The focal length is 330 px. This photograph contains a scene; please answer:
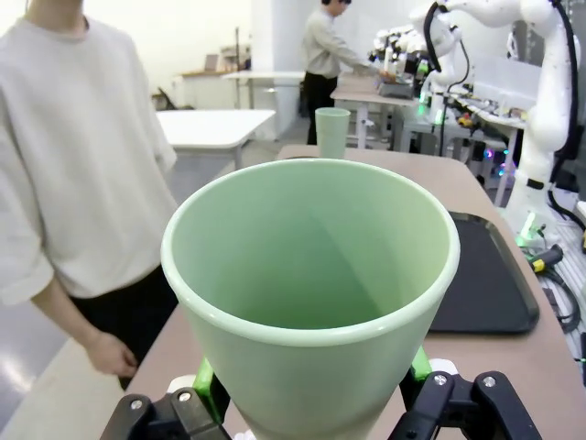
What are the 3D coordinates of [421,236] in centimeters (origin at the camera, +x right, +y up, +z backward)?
(4.0, -0.3, -9.9)

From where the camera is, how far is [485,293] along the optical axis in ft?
1.527

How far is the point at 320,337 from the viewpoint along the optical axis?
61 mm

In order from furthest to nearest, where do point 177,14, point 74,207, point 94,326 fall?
point 177,14 > point 94,326 > point 74,207

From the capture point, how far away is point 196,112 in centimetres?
160.0

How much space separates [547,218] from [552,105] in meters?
0.351

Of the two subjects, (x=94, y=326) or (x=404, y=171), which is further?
(x=404, y=171)

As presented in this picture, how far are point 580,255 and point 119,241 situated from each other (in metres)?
1.233

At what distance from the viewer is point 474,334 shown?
40.0cm

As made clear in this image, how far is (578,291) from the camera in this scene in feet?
2.089

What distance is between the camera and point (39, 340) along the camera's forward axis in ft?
4.117

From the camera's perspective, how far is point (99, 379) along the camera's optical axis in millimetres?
1145

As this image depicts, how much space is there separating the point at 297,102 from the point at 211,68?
127.5 centimetres

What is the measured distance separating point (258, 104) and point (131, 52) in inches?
141.43

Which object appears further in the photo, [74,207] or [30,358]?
[30,358]

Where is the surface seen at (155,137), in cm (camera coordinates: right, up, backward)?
(-31.7, 20.5, -70.7)

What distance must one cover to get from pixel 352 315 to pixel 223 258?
0.063m

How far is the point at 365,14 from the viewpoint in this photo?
4.282 metres

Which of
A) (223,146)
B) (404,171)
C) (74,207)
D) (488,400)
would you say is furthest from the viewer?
(223,146)

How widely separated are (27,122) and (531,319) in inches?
31.75

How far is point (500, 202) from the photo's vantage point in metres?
2.354

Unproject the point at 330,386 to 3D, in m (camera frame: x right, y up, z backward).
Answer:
(0.009, -0.037, -0.071)
